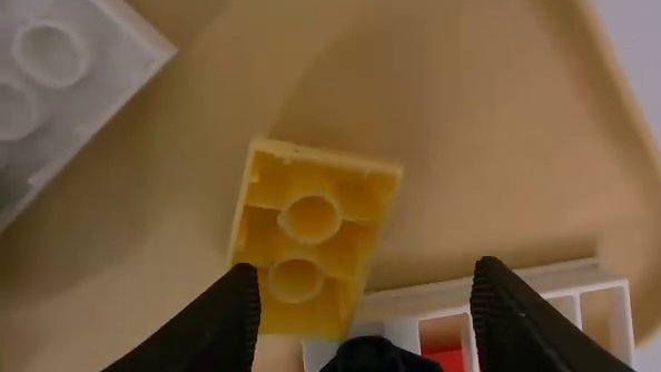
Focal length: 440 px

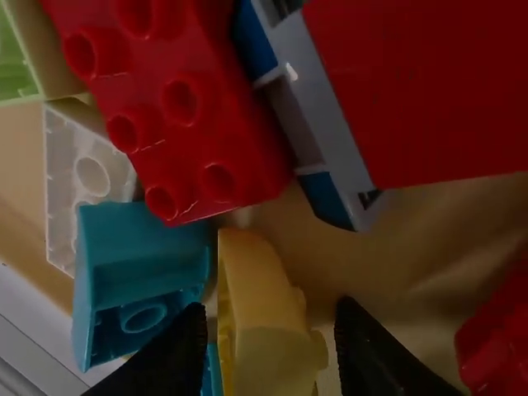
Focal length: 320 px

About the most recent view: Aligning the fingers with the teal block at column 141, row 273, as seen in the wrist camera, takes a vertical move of 19 millimeters up.
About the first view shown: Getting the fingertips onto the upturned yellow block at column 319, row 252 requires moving 11 millimeters left, 4 millimeters up and 6 millimeters forward.
